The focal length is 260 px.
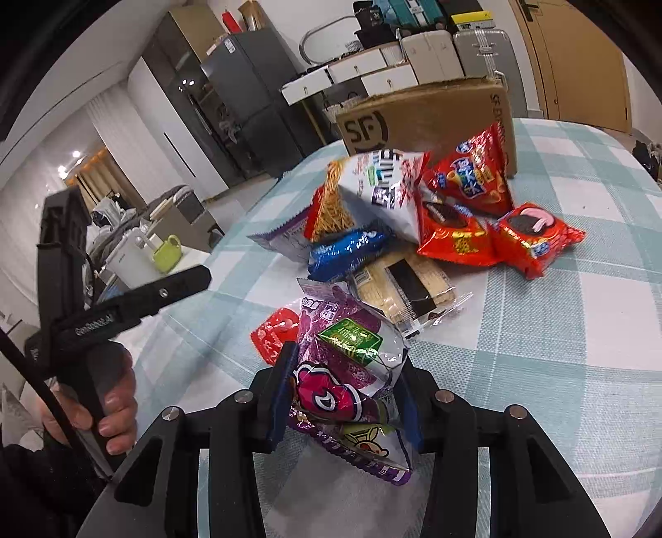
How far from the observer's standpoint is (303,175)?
523mm

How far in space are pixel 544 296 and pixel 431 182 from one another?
0.138 m

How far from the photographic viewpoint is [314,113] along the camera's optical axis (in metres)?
1.986

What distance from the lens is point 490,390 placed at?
125 mm

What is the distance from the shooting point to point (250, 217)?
497mm

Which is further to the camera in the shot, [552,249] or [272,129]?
[272,129]

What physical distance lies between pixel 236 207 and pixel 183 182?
168.9cm

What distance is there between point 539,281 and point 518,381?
82 mm

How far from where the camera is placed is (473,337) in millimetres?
153

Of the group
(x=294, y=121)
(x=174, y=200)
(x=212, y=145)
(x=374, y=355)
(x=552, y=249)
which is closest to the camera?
(x=374, y=355)

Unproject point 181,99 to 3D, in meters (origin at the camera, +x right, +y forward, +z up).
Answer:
(-1.991, 2.021, 2.307)

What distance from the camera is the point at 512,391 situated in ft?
0.385

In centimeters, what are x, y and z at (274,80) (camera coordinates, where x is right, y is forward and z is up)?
(-63.7, 173.6, 193.2)

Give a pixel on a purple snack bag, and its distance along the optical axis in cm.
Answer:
(352, 373), 9.5 cm

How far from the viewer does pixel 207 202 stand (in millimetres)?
3438

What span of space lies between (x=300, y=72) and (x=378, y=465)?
289.1 centimetres

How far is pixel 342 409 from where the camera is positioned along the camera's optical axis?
9.1cm

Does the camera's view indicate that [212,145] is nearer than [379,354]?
No
